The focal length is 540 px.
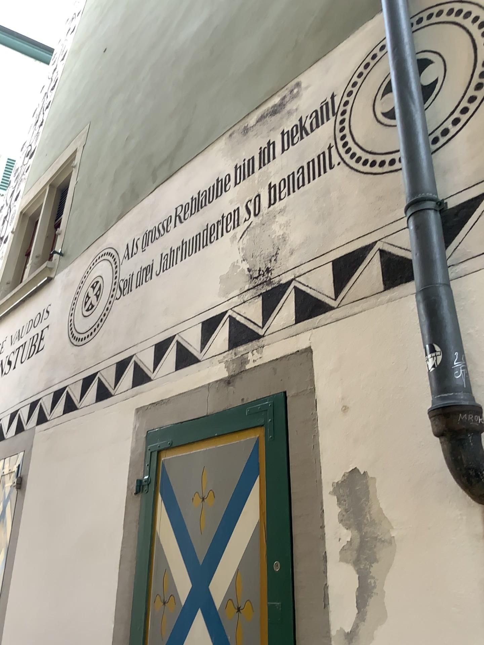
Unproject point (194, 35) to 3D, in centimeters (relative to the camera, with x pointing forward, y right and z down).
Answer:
(392, -34, -204)

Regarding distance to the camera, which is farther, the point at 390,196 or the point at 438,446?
the point at 390,196

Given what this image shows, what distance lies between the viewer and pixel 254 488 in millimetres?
2029

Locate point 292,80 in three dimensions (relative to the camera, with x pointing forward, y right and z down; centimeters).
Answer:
(266, 25, -116)

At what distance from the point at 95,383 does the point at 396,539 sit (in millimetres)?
2195

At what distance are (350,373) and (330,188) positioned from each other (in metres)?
0.81

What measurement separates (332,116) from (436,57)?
0.50 meters

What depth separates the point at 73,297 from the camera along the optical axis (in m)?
4.03

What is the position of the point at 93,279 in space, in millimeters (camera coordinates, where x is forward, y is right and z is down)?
(3834, -1053, -258)

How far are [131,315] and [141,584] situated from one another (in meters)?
1.46

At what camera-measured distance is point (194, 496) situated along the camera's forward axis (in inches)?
90.0

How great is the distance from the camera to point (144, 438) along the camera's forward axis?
2.73m

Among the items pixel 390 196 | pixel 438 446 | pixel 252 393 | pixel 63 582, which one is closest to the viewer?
pixel 438 446

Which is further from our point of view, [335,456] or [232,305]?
[232,305]

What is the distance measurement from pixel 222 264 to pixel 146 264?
77cm

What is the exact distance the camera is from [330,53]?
2496 millimetres

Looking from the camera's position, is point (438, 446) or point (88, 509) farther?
point (88, 509)

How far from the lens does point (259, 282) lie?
2.37 m

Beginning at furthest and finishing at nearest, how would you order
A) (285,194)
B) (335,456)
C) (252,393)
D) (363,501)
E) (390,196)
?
(285,194), (252,393), (390,196), (335,456), (363,501)

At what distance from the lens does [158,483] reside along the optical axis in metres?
2.45

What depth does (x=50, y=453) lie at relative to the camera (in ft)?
11.3

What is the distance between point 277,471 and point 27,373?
3.09 metres

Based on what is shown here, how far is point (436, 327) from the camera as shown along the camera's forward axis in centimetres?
150
